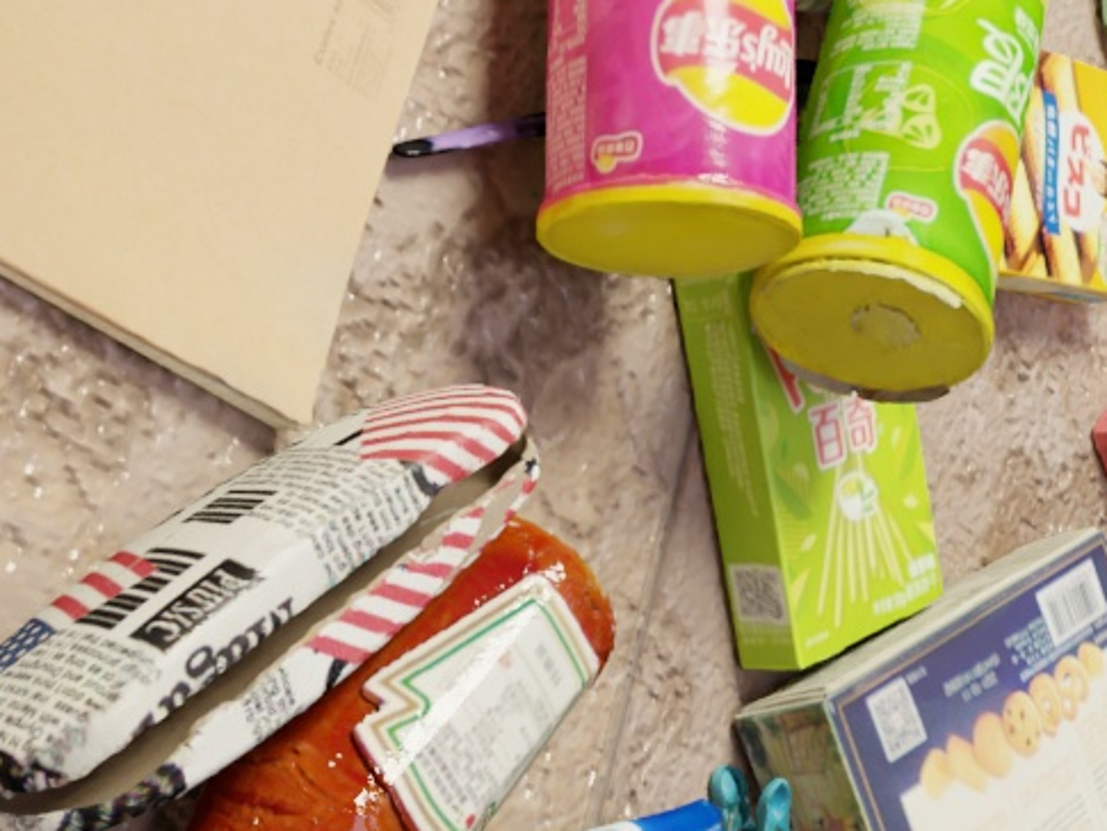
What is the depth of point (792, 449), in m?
0.657
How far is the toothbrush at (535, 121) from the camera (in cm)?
62.2
